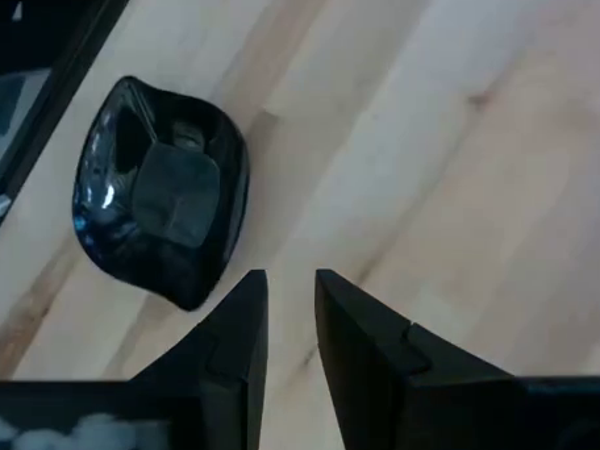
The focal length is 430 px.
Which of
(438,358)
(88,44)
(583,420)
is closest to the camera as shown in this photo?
(583,420)

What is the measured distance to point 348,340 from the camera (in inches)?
3.18

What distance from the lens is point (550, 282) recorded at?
0.19m

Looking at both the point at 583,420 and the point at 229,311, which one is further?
the point at 229,311

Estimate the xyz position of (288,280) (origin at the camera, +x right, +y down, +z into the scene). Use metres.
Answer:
(-0.006, 0.026, 0.201)

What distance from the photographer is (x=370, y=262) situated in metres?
0.20

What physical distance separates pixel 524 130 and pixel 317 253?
10.4 cm

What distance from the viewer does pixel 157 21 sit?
8.56 inches

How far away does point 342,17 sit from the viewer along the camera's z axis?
20.6cm

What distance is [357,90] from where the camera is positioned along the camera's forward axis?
203mm

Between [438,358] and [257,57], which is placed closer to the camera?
[438,358]

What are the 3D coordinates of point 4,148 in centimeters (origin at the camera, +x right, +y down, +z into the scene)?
(-16.6, -4.3, 22.4)

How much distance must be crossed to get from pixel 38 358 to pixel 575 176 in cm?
27.1

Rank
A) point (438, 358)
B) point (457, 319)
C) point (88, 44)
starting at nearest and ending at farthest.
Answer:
point (438, 358) → point (457, 319) → point (88, 44)

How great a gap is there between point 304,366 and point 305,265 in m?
0.05

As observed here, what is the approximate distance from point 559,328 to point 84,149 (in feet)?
0.73

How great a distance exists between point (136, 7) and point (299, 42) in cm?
9.2

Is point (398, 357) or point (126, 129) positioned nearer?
point (398, 357)

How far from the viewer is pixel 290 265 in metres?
0.20

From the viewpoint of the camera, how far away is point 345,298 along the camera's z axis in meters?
0.09

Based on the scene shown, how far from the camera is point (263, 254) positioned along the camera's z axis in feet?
0.67

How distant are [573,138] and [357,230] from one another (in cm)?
9.8

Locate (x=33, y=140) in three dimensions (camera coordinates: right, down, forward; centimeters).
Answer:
(-14.8, -4.7, 22.2)
